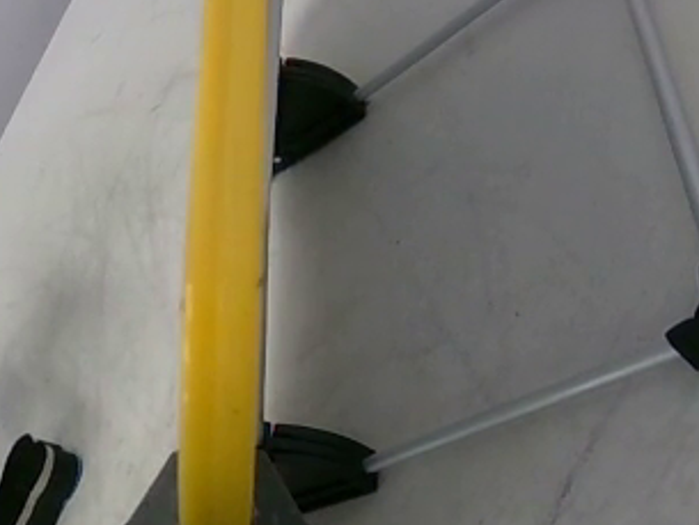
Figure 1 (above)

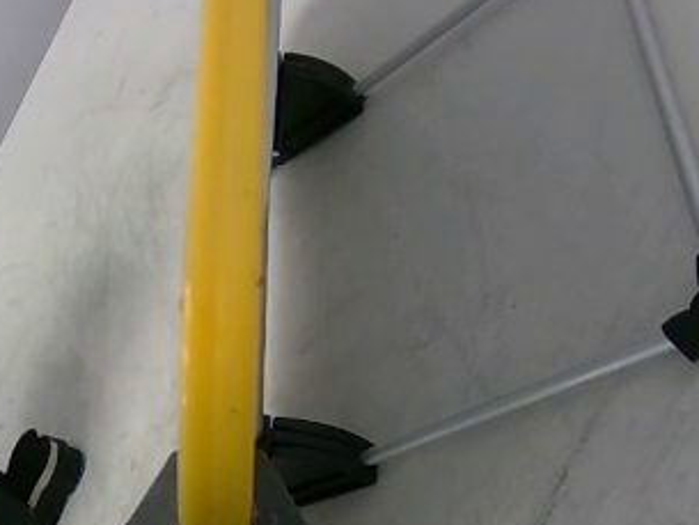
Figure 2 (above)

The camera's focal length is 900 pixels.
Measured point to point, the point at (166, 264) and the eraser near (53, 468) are 104 millimetres apart.
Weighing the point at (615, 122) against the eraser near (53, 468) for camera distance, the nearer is the point at (615, 122).
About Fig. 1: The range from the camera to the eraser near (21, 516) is 363 millimetres.
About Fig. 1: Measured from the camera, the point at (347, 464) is 249 millimetres away.
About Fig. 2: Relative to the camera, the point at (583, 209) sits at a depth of 248 millimetres.
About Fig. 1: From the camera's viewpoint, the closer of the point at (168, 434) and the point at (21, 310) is the point at (168, 434).
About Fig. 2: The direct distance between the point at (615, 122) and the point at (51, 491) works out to 266 millimetres.
